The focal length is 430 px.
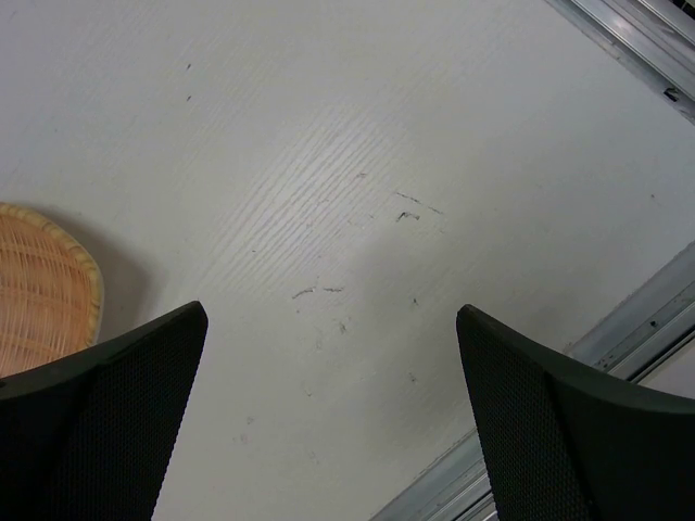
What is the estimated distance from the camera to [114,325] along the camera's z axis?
322mm

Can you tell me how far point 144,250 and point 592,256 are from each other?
29.8cm

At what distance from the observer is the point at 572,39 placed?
0.237 m

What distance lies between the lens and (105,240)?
0.318 m

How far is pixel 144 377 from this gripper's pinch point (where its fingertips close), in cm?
6.3

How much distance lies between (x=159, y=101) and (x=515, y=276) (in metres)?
0.268

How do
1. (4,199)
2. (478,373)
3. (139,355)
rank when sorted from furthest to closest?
(4,199), (478,373), (139,355)

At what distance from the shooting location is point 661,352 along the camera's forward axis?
249 mm

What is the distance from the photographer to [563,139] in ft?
0.795

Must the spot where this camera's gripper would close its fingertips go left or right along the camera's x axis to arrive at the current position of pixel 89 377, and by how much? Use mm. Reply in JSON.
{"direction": "left", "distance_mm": 46}

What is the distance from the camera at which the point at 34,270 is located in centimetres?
32.4

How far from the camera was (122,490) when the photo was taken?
0.098 meters

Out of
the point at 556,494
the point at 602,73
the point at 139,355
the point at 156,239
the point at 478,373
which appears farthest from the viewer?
the point at 156,239

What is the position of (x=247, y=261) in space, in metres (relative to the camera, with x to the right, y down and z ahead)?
(-0.069, -0.004, 0.293)

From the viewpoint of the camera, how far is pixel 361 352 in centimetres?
27.9

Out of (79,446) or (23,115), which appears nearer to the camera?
(79,446)

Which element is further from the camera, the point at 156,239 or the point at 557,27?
the point at 156,239

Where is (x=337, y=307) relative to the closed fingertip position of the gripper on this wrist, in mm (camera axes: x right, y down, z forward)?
(-1, 10, 131)

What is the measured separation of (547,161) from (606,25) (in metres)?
0.079

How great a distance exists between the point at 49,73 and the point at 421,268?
314 mm

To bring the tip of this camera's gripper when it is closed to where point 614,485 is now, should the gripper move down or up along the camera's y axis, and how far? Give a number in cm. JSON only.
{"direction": "down", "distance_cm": 1.7}

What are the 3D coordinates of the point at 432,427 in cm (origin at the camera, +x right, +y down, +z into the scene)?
(5.4, 10.3, 27.2)

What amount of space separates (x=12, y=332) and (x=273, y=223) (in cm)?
23.8

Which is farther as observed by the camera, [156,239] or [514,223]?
[156,239]

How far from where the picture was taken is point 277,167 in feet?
0.926

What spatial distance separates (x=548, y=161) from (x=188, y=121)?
0.237 m

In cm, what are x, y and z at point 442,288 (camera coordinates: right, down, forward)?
(5.9, 1.3, 26.4)
